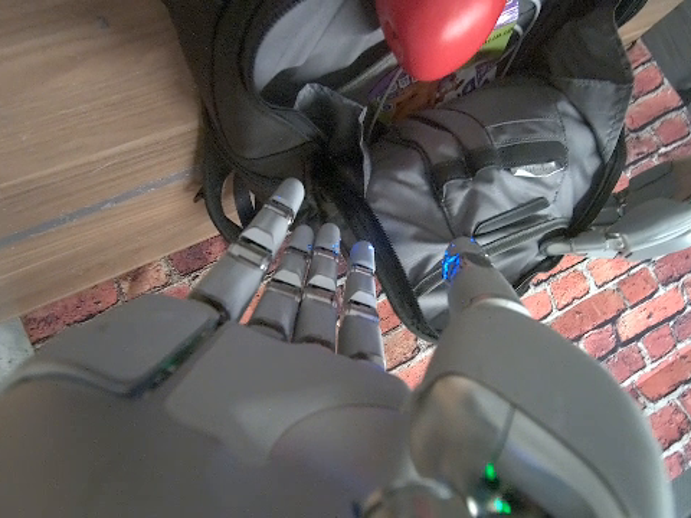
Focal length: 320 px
the spot at pixel 383,222 z distance from camera - 0.216 m
farther from viewpoint the spot at pixel 543,105 vs the spot at pixel 670,97 - the spot at pixel 670,97
the spot at pixel 160,112 distance from viewpoint - 0.308 m
camera-to-spot at pixel 87,186 distance - 0.352 m
the spot at pixel 174,157 depth estimate - 0.375 m
the spot at pixel 488,115 z distance from camera - 0.260 m
the spot at pixel 543,105 ↔ the spot at pixel 87,186 distance - 0.455 m
